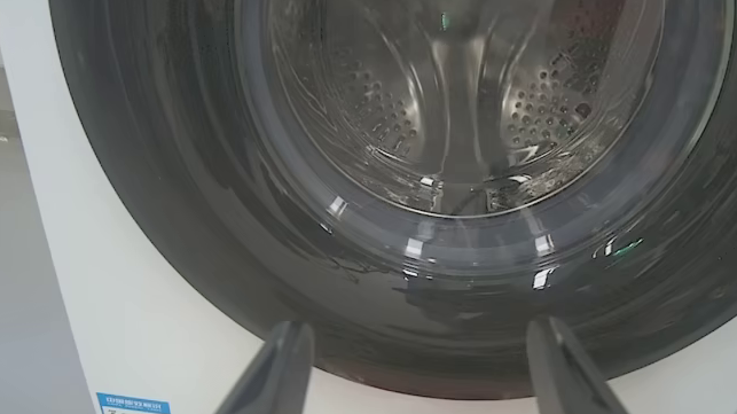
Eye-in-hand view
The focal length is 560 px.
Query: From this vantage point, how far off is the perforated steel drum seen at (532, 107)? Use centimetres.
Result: 39.2
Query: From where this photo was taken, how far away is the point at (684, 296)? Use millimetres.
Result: 364
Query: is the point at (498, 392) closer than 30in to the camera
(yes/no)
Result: Yes
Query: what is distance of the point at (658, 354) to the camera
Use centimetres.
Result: 38.3
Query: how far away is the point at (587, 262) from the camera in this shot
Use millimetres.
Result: 392
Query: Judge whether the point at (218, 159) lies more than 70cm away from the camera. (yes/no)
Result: No
